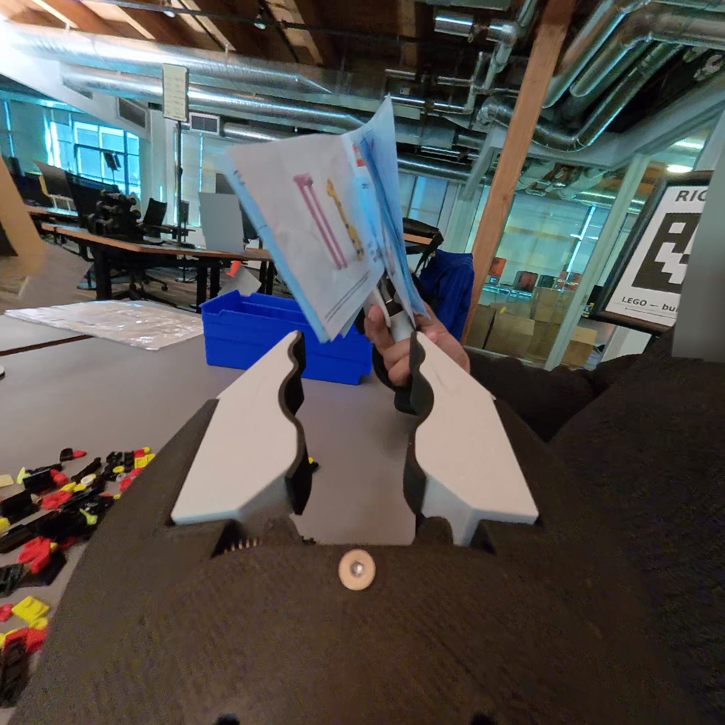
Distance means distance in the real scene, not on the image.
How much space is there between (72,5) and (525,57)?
6.009 meters

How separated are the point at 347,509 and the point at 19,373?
1.486 feet

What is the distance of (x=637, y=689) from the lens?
4.1cm

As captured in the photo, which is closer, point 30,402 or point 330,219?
point 330,219

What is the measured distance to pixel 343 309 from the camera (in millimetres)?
162

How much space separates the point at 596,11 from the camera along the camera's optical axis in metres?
1.808

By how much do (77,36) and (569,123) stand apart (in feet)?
21.616

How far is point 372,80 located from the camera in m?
3.936

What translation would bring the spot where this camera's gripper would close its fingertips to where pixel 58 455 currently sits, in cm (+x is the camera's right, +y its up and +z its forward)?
(-27.9, -10.0, 12.6)

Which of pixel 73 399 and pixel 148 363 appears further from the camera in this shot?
pixel 148 363

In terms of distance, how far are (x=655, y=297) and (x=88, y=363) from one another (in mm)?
1049

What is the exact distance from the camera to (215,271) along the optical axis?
3183 mm

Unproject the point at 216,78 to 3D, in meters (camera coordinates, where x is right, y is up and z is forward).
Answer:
(-2.039, 3.965, 4.250)

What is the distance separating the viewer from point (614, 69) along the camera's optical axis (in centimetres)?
237.8

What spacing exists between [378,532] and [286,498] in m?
0.236

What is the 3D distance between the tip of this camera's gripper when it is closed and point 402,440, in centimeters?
30.3

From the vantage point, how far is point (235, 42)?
160.67 inches

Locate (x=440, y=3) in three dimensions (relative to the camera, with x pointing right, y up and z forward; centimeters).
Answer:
(52.8, 241.8, 204.9)

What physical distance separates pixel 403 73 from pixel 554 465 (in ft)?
16.377

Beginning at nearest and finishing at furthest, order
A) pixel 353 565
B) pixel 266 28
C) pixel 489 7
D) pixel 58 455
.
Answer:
pixel 353 565 → pixel 58 455 → pixel 489 7 → pixel 266 28

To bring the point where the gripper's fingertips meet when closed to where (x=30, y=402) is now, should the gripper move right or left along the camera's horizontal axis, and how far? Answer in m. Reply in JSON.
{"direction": "left", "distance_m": 0.373}

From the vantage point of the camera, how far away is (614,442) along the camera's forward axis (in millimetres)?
216

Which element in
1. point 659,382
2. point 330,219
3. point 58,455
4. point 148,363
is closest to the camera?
point 330,219

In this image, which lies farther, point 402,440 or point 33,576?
point 402,440

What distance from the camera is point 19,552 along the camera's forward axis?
0.655 ft

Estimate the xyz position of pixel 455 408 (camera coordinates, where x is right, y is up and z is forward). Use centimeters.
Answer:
(2.7, -1.3, 8.9)

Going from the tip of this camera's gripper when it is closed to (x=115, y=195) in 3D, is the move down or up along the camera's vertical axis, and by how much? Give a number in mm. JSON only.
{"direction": "up", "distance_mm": 1134}
